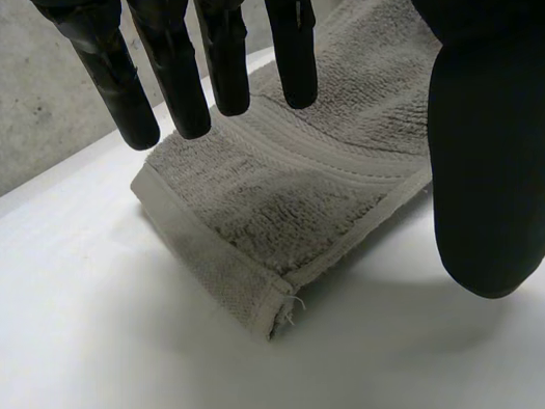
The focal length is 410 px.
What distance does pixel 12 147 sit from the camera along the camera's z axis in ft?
1.909

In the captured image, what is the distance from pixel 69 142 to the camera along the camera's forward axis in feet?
2.089

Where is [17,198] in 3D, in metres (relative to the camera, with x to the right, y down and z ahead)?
(-0.307, -0.007, 0.506)

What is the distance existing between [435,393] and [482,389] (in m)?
0.013

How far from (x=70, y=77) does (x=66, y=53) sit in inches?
1.39

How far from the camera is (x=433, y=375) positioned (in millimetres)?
121

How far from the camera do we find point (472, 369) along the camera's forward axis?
11.9cm

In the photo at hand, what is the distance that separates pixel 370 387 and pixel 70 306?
15.9cm

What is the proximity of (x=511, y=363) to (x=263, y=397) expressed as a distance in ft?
0.254

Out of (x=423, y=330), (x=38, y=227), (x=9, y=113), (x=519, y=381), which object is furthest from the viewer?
(x=9, y=113)

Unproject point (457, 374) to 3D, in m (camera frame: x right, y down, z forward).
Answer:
(0.056, 0.051, 0.119)

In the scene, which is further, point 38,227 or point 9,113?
point 9,113

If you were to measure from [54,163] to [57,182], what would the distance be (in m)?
0.165

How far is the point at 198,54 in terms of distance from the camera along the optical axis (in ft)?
2.670

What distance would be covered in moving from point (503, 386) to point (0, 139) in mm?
648

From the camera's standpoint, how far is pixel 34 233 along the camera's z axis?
328mm

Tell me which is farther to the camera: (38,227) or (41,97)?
(41,97)

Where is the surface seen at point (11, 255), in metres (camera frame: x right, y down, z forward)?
(-0.187, 0.037, 0.300)

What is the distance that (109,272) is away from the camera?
0.228 meters

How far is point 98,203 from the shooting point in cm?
33.5

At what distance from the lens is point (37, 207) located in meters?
0.400

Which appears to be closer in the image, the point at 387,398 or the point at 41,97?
the point at 387,398

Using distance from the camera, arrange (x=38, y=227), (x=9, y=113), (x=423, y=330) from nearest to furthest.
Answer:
(x=423, y=330) < (x=38, y=227) < (x=9, y=113)
